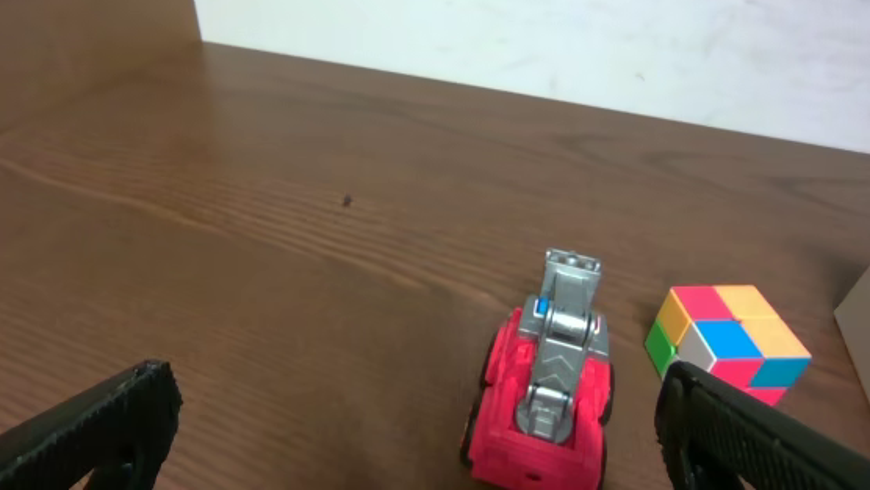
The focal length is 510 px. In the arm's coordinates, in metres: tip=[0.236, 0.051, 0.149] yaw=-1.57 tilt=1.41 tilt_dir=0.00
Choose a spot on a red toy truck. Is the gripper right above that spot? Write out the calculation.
Red toy truck: at (534, 437)
Spot straight below the gripper: below the image
Offset right in the image ≈ 0.057 m
Offset up in the image ≈ 0.059 m
Image right, in the arm's axes = (cos(yaw), sin(yaw)) = (cos(-1.57), sin(-1.57)) = (0.001, -1.000)
Image up, in the arm's axes = (-sin(yaw), cos(yaw)) = (1.000, 0.001)
Move = offset right × image right + offset up × image up = 0.057 × (0.001, -1.000) + 0.059 × (1.000, 0.001) = (0.059, -0.057) m
Target = tip + move = (0.236, 0.051) + (0.059, -0.057) = (0.295, -0.006) m
Distance to move = √(0.059² + (-0.057)²) = 0.082 m
Lined up (within 0.02 m)? 0.082 ≥ 0.02, so no
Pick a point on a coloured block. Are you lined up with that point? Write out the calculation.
Coloured block: at (704, 304)
Spot straight below the gripper: below the image
Offset right in the image ≈ 0.162 m
Offset up in the image ≈ 0.133 m
Image right, in the arm's axes = (cos(yaw), sin(yaw)) = (cos(-1.57), sin(-1.57)) = (0.001, -1.000)
Image up, in the arm's axes = (-sin(yaw), cos(yaw)) = (1.000, 0.001)
Move = offset right × image right + offset up × image up = 0.162 × (0.001, -1.000) + 0.133 × (1.000, 0.001) = (0.133, -0.162) m
Target = tip + move = (0.236, 0.051) + (0.133, -0.162) = (0.369, -0.111) m
Distance to move = √(0.133² + (-0.162)²) = 0.210 m
Lined up (within 0.02 m)? 0.210 ≥ 0.02, so no
